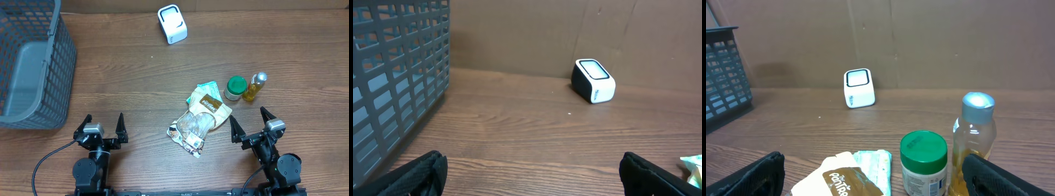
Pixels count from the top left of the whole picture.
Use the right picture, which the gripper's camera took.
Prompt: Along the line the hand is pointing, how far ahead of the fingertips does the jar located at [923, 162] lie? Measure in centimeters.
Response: Looks like 9.5cm.

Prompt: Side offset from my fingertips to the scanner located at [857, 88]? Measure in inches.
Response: Roughly 2.6in left.

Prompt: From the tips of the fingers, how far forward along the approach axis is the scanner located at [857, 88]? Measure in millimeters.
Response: Close to 426mm.

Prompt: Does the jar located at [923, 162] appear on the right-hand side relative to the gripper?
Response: Yes

